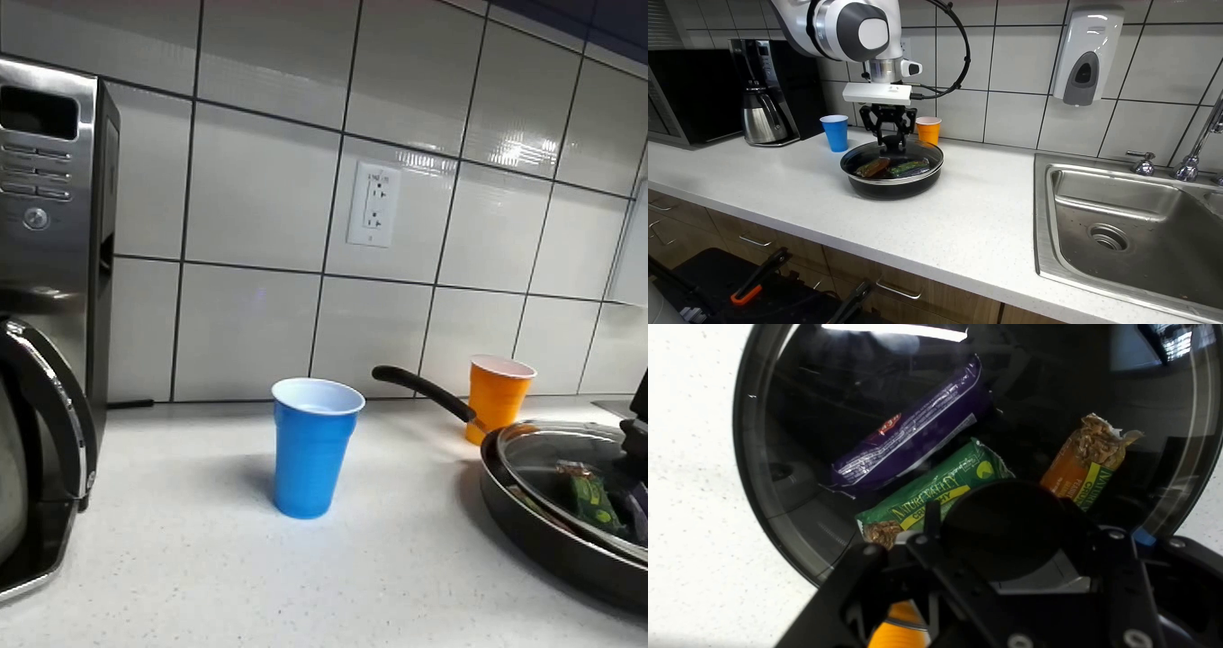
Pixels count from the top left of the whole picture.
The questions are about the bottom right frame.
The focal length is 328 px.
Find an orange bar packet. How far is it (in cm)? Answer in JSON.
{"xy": [1078, 468], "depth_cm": 24.7}
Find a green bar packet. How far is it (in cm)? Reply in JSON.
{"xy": [917, 490], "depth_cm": 25.6}
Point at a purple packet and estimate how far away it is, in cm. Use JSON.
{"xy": [917, 425], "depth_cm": 22.2}
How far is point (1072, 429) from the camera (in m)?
0.25
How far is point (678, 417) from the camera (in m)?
0.24
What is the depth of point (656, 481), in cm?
27.0
